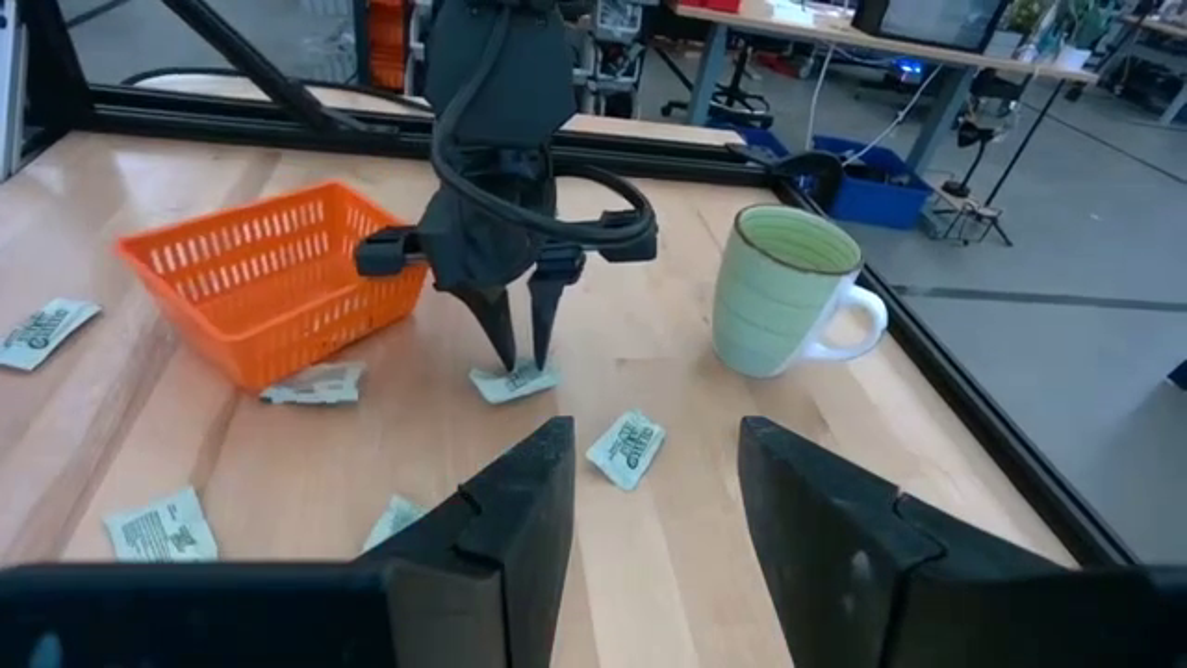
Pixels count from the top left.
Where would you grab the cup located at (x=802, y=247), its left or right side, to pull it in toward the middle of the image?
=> Left
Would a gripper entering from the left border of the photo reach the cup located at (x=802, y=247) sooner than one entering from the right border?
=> No
